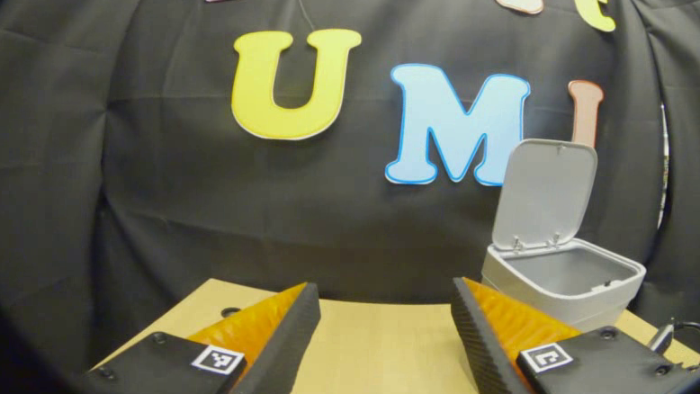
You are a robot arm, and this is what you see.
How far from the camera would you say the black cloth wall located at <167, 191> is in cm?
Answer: 67.9
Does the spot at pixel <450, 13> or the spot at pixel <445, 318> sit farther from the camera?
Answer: spot at pixel <445, 318>
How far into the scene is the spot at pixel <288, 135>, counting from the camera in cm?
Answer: 63.7
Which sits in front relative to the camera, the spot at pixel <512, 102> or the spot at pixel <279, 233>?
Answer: spot at pixel <512, 102>
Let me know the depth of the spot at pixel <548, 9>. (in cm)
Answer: 47.4
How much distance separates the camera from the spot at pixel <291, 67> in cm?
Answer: 61.2
